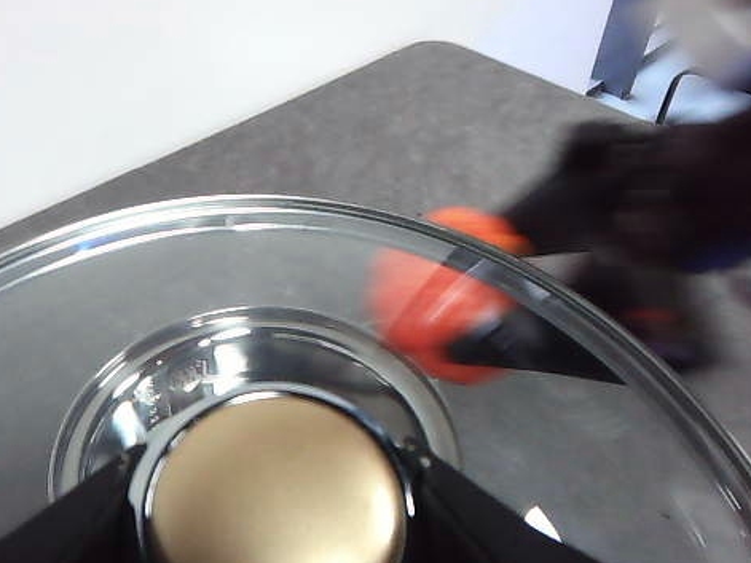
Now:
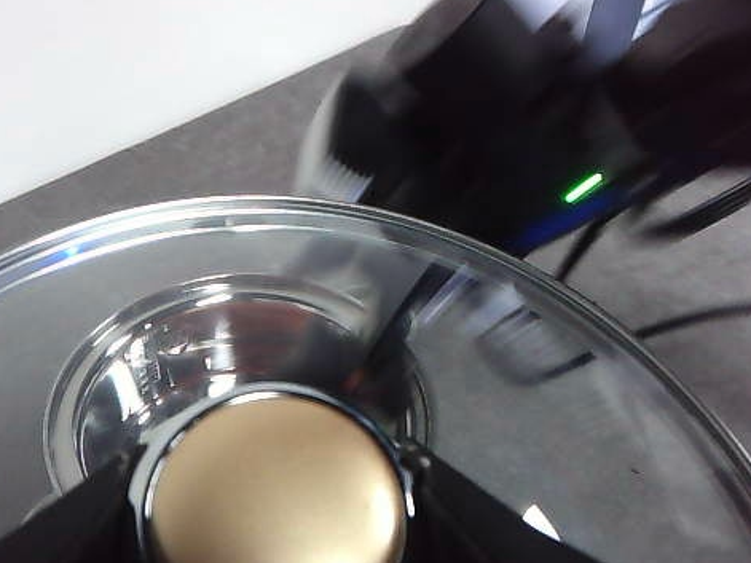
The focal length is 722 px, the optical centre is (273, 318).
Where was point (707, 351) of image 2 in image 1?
[741, 389]
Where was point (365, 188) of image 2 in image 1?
hidden
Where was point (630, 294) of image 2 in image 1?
hidden
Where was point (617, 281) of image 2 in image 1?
hidden
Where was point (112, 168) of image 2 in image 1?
[121, 189]
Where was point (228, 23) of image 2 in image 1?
[241, 41]
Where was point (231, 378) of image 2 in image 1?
hidden
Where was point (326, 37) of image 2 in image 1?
[339, 56]
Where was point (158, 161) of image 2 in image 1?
[168, 182]
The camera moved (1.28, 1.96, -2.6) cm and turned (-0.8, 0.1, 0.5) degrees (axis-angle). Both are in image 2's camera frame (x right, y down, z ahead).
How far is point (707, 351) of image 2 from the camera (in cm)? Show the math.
In image 1: (741, 389)
Lens distortion: small
Corrected for the turn = (741, 389) rotated by (0.8, -0.1, -0.5) degrees = (739, 375)
Disparity in x = 739 − 707 = 32 px
Pixels from centre = 739 − 273 = 466 px
Depth = (focal length × move right − pixels from centre × move ahead) ÷ disparity = (722 × 1.28 − 466 × (-2.6)) ÷ 32 = (924.16 − (-1211.6)) ÷ 32 = 2135.76 ÷ 32 = 66.7 cm
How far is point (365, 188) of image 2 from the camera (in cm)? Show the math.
In image 1: hidden, so can't triangulate
Depth by eye ≈ 30.5 cm
